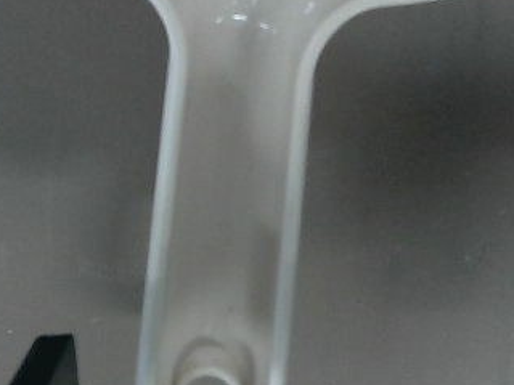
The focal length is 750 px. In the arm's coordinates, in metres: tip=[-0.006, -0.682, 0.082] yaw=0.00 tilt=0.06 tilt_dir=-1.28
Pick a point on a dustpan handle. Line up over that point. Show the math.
Dustpan handle: pixel (211, 307)
Where the gripper would land: (298, 316)
Gap right in the picture ≈ -0.019 m
Gap up in the picture ≈ 0.005 m
Picture right, in the arm's axes = (cos(yaw), sin(yaw)) = (cos(0.00), sin(0.00)) = (1.000, 0.000)
Picture up, in the arm's axes = (-sin(yaw), cos(yaw)) = (0.000, 1.000)
Move = gap right * picture right + gap up * picture up = -0.019 * (1.000, 0.000) + 0.005 * (0.000, 1.000) = (-0.019, 0.005) m
Goal = tip + move = (-0.006, -0.682) + (-0.019, 0.005) = (-0.025, -0.677) m
Distance to move = sqrt((-0.019)^2 + 0.005^2) = 0.01965 m
Lined up to begin with (within 0.02 m)? 0.01965 < 0.02, so yes
